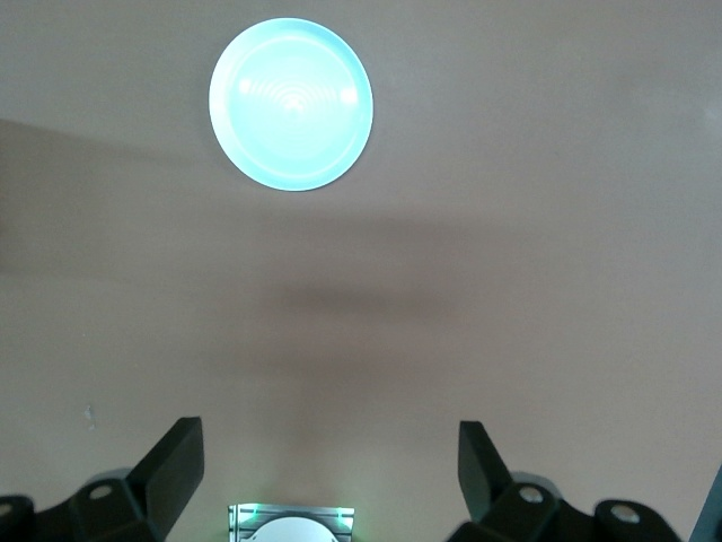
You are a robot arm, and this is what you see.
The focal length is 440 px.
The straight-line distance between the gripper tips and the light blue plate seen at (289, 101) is 440 millimetres.
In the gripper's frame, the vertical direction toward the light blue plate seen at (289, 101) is up.
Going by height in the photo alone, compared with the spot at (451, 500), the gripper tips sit higher.
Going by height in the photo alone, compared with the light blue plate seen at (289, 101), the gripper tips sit lower.
